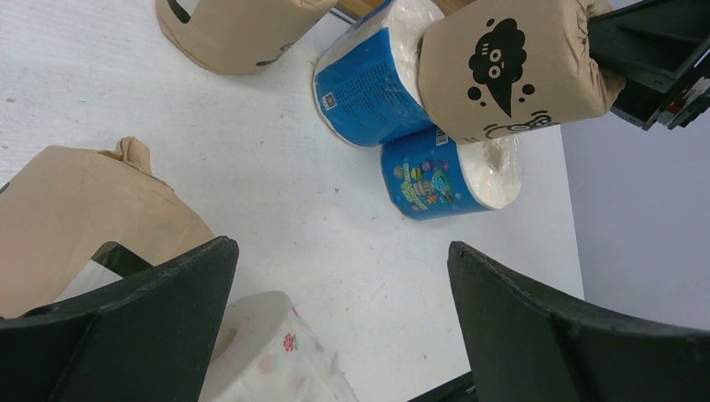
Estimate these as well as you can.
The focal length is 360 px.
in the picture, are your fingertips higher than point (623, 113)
no
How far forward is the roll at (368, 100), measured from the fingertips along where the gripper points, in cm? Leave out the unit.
18.2
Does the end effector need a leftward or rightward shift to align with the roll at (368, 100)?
right
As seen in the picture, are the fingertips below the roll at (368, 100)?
yes
